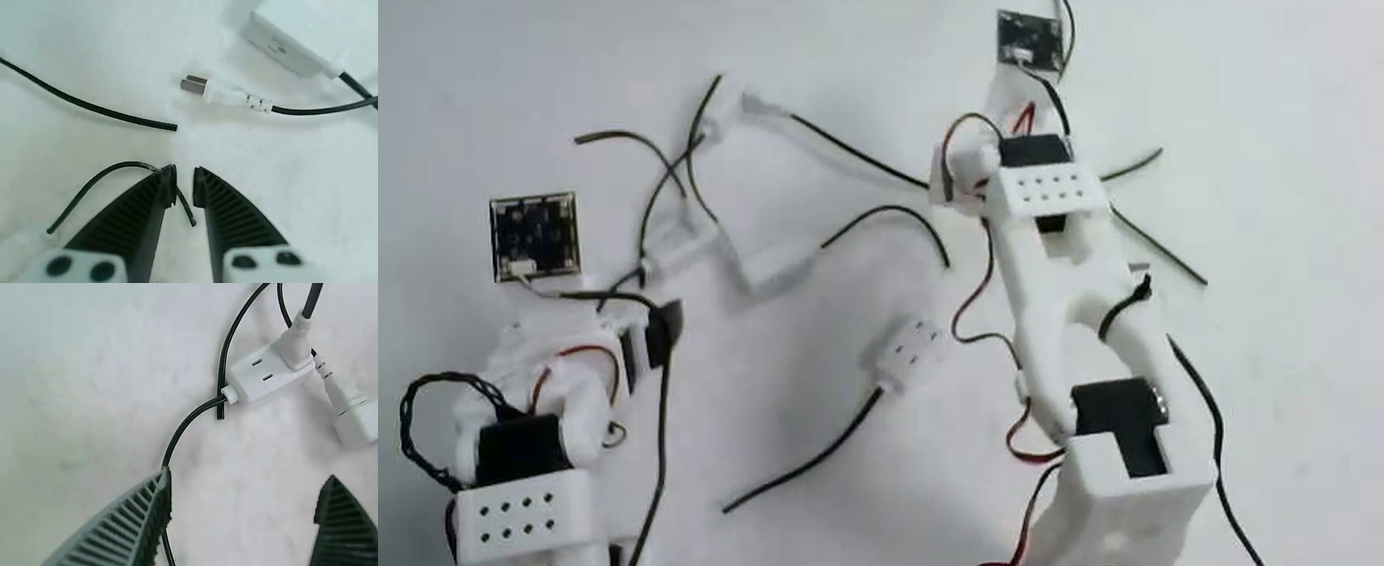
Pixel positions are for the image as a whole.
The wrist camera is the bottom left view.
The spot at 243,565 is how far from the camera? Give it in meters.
0.178 meters
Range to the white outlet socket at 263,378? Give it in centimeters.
18.8 centimeters
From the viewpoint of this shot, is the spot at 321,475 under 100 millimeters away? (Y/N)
N
